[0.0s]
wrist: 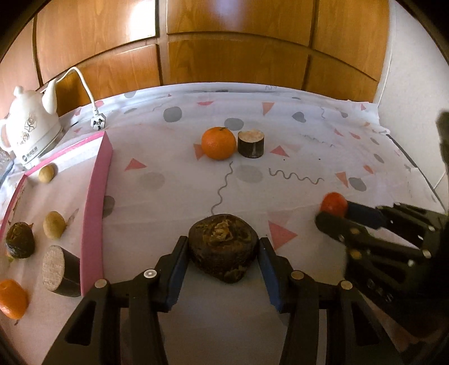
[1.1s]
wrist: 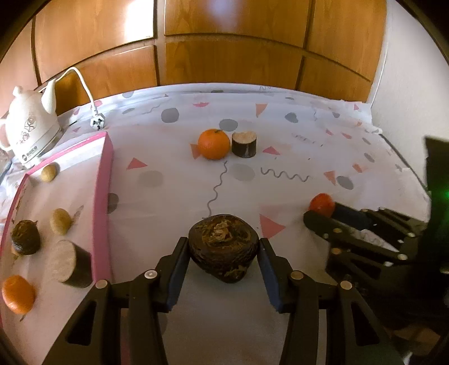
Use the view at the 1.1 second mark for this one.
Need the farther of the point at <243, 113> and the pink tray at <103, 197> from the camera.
the point at <243, 113>
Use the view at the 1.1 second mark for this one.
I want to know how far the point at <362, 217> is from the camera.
about 0.126 meters
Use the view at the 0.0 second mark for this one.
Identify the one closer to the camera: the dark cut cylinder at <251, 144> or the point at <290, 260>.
the point at <290, 260>
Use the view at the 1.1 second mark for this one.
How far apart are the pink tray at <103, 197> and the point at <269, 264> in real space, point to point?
about 0.155 meters
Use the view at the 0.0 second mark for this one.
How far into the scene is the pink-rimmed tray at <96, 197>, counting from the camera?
about 0.120 meters
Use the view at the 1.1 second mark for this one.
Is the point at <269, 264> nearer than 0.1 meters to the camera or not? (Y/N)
Y
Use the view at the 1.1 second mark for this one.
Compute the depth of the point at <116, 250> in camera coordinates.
about 0.121 meters
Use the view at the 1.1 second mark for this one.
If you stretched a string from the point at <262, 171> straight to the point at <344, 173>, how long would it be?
about 0.139 meters
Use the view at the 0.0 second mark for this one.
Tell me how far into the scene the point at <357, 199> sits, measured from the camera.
about 0.163 meters
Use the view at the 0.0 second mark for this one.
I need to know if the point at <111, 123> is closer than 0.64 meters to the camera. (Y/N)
Y
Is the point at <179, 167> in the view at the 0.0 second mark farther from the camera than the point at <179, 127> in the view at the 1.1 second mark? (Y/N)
N
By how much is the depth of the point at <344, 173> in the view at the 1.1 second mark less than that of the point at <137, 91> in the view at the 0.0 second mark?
0.087 meters
